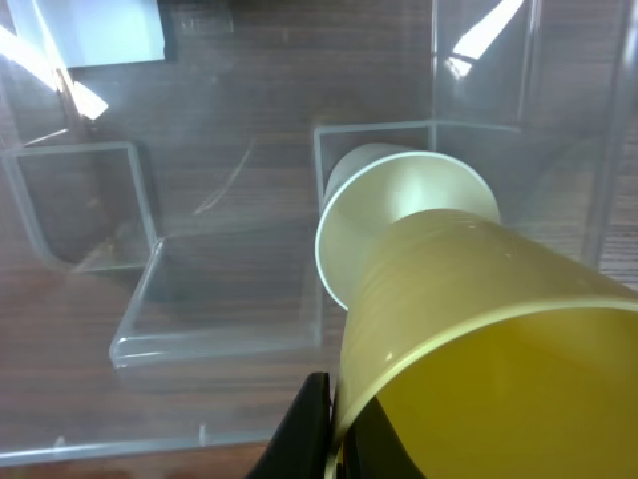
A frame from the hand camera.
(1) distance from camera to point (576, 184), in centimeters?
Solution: 26.4 centimeters.
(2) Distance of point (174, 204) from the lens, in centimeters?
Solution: 26.0 centimeters.
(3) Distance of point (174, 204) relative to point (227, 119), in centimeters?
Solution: 6.0 centimeters.
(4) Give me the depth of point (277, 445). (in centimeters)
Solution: 6.3 centimeters.
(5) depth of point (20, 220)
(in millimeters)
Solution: 261 millimeters.
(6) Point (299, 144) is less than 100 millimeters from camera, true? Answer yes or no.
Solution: No.
